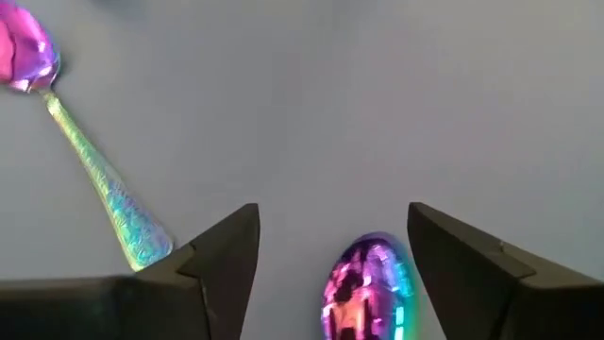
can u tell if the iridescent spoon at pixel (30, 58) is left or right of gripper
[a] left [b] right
a
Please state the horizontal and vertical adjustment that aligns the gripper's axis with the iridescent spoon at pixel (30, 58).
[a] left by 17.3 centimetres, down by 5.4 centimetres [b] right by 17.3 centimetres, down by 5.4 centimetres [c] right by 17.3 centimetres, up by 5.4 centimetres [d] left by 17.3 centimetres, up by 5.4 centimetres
d
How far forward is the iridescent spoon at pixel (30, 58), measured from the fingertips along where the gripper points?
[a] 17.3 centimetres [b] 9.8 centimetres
b
